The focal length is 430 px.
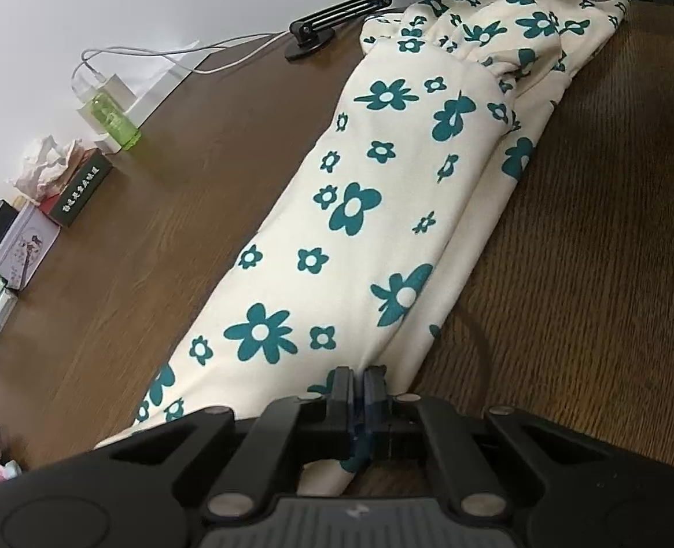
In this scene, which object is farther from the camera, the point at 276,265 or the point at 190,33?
the point at 190,33

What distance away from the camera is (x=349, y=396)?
0.12 meters

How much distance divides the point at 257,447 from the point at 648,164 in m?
0.20

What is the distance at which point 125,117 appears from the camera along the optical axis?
19.53 inches

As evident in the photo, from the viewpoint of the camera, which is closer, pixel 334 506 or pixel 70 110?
pixel 334 506

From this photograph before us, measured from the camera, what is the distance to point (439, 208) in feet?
0.59

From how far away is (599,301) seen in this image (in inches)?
5.61

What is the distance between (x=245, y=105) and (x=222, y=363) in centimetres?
29.6

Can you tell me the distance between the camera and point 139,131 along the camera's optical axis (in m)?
0.52

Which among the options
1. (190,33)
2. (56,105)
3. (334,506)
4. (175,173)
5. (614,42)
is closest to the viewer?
(334,506)

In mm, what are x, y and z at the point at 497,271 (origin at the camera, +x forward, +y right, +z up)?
(172, 67, 1)

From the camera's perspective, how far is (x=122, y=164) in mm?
484

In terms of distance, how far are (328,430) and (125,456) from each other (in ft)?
0.15

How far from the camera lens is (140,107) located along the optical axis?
54.0 cm

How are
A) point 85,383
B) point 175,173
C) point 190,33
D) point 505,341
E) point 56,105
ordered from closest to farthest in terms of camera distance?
point 505,341
point 85,383
point 175,173
point 56,105
point 190,33

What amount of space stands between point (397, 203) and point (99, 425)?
0.23m

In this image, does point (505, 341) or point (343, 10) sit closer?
point (505, 341)

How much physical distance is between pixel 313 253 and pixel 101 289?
0.783ft

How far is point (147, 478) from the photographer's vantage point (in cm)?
6.3

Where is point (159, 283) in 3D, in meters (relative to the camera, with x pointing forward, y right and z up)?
(0.289, -0.127, -0.007)

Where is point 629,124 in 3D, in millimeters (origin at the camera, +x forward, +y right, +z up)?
(177, 151, 79)

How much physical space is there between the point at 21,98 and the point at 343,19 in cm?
45.5

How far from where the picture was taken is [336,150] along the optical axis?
21.0cm
